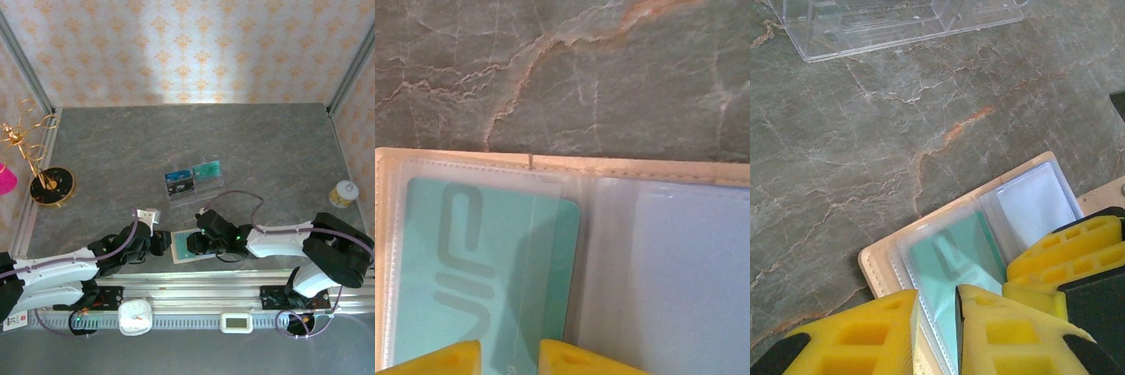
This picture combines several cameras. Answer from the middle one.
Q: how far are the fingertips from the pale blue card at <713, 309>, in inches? Roughly 1.9 in.
